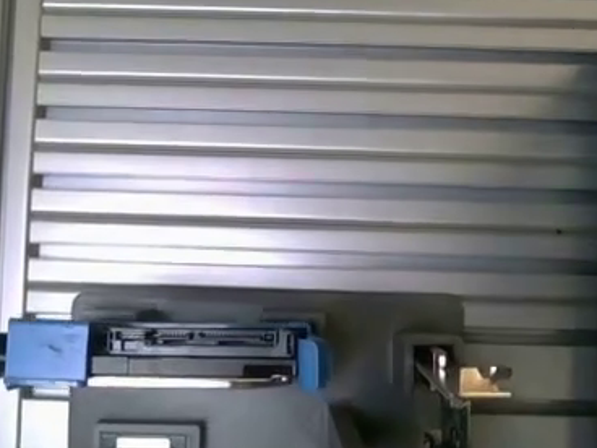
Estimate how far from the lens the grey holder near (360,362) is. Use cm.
34.8 cm
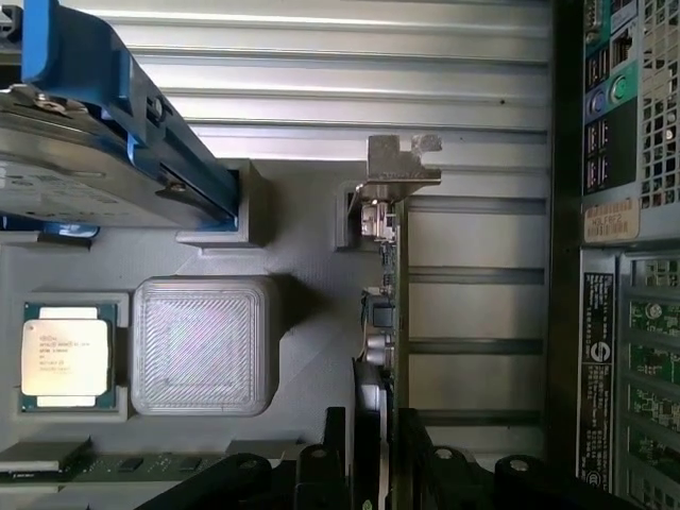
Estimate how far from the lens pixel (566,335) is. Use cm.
21.4 cm
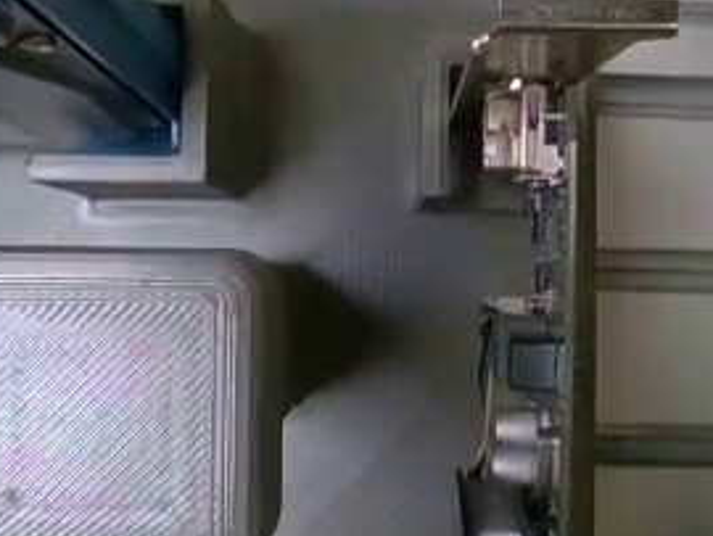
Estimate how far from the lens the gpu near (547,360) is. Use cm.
15.2 cm
